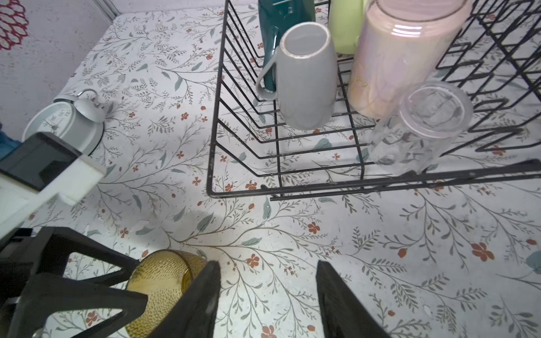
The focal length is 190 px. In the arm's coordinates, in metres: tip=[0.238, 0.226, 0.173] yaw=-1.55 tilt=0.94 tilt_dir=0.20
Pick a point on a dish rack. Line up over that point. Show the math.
Dish rack: at (282, 162)
Where the gripper would land: (296, 266)
Offset right in the image ≈ -0.011 m
Offset up in the image ≈ 0.135 m
Image right, in the arm's axes = (cos(yaw), sin(yaw)) = (cos(-1.55), sin(-1.55)) = (0.021, -1.000)
Image up, in the arm's axes = (-sin(yaw), cos(yaw)) = (1.000, 0.021)
Move = offset right × image right + offset up × image up = -0.011 × (0.021, -1.000) + 0.135 × (1.000, 0.021) = (0.135, 0.014) m
New position = tip + move = (0.238, 0.226) + (0.135, 0.014) = (0.373, 0.240) m
Distance to move = √(0.135² + 0.014²) = 0.136 m
Lined up already (within 0.02 m)? 0.136 ≥ 0.02, so no
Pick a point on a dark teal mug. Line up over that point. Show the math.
Dark teal mug: at (280, 13)
Where the gripper would land: (296, 266)
Offset right in the image ≈ 0.011 m, after correcting for the viewing angle (in raw pixels, the point is left of the landing spot)
Offset up in the image ≈ 0.260 m
Image right, in the arm's axes = (cos(yaw), sin(yaw)) = (cos(-1.55), sin(-1.55)) = (0.021, -1.000)
Image up, in the arm's axes = (-sin(yaw), cos(yaw)) = (1.000, 0.021)
Move = offset right × image right + offset up × image up = 0.011 × (0.021, -1.000) + 0.260 × (1.000, 0.021) = (0.260, -0.006) m
New position = tip + move = (0.238, 0.226) + (0.260, -0.006) = (0.498, 0.220) m
Distance to move = √(0.260² + (-0.006)²) = 0.260 m
Lined up already (within 0.02 m)? 0.260 ≥ 0.02, so no
